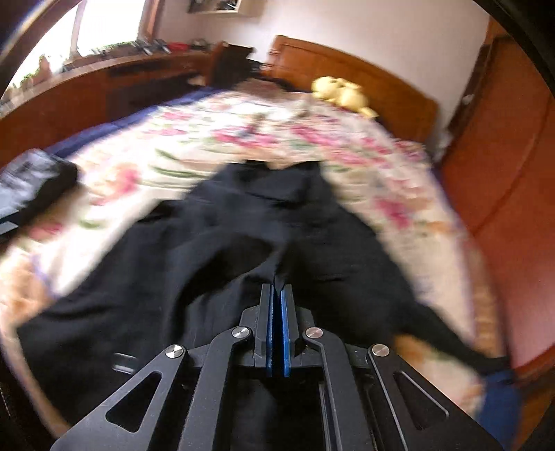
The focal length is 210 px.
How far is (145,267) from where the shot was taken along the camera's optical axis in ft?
0.945

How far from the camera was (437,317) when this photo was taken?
0.306m

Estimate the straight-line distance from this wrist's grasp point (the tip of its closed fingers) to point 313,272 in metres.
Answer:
0.244

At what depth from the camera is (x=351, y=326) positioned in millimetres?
299

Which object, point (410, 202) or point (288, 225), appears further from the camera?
point (410, 202)

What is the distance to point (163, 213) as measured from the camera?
36.8 cm

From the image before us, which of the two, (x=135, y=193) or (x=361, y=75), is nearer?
(x=135, y=193)

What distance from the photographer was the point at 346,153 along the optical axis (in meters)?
0.807

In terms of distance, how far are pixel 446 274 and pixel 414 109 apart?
61.09 inches

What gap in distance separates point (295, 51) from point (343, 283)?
1872 mm

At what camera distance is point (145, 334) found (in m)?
0.224

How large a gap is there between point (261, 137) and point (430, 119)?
1.548m

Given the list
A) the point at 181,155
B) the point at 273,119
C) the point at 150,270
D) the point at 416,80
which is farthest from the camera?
the point at 416,80

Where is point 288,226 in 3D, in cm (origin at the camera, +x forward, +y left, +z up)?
(42.0, -2.5, 1.9)

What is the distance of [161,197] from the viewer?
40.8 cm

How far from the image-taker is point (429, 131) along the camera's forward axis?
1.294m

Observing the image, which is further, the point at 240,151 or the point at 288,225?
the point at 240,151

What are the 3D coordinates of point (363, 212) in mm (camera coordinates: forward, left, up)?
(527, -227, 60)

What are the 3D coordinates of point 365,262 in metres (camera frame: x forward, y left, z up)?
(0.398, -0.175, -0.051)

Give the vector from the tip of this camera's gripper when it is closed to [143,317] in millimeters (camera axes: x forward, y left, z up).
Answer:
(110, 181, -75)

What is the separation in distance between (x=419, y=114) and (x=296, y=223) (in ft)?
5.556

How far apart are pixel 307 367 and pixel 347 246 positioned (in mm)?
381

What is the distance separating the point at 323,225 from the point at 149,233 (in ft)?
1.116

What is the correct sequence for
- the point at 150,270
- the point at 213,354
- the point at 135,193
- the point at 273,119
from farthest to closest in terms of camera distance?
the point at 273,119 > the point at 135,193 > the point at 150,270 > the point at 213,354

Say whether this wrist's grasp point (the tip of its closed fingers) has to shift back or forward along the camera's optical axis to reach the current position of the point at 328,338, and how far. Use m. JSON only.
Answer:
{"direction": "back", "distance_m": 0.054}

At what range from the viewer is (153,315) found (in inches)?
9.66

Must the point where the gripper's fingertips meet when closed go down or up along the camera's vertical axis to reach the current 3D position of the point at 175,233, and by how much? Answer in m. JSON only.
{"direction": "up", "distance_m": 0.040}
